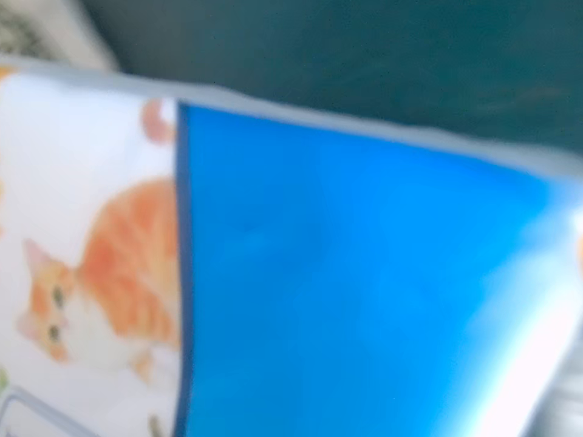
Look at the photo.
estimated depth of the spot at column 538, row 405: 10.1 cm
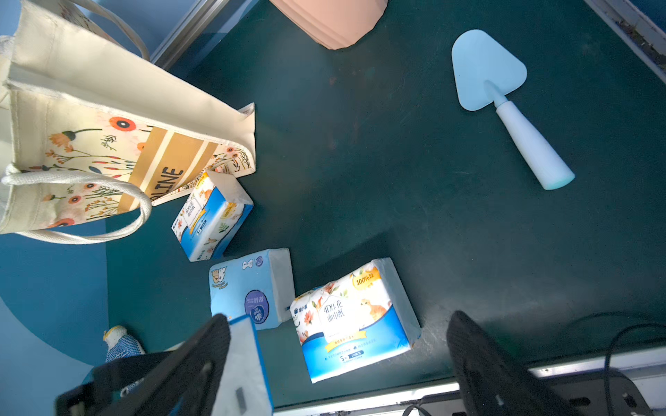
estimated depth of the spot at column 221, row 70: 55.0 cm
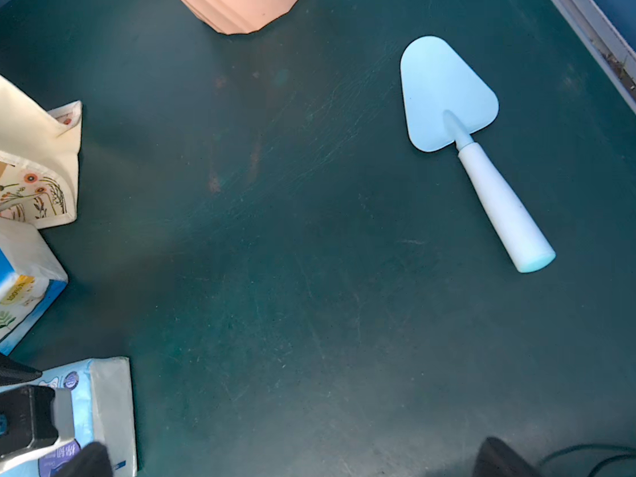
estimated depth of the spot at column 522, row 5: 36.1 cm
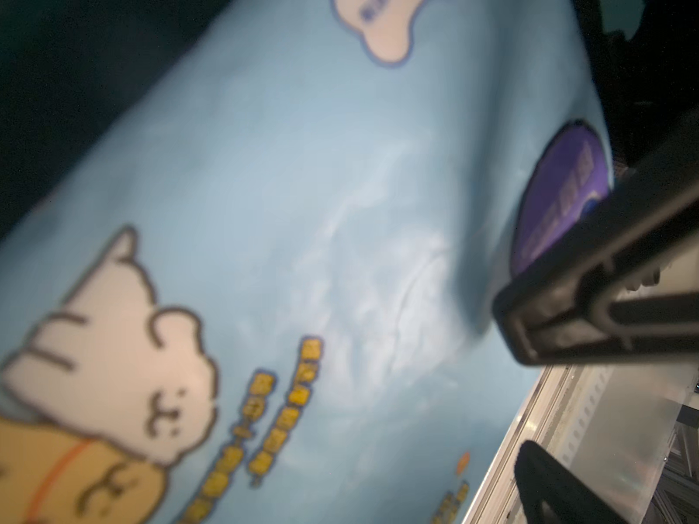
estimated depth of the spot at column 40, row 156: 7.0 cm
